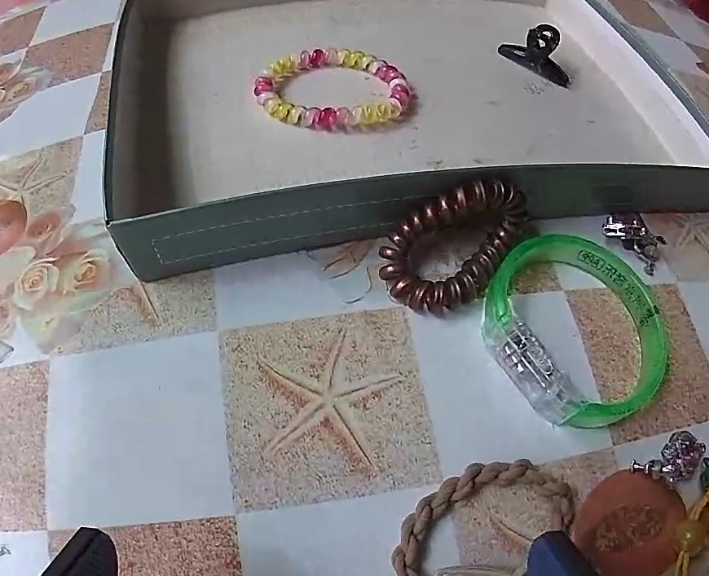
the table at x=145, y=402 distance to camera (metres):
0.155
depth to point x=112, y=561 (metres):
0.091
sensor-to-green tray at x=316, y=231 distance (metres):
0.180
